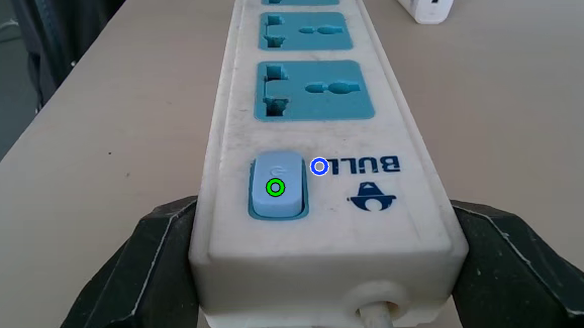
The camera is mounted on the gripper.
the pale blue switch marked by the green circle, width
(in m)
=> 0.011 meters
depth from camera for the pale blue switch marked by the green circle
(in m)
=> 0.083 meters
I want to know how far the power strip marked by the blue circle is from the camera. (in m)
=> 0.092 meters
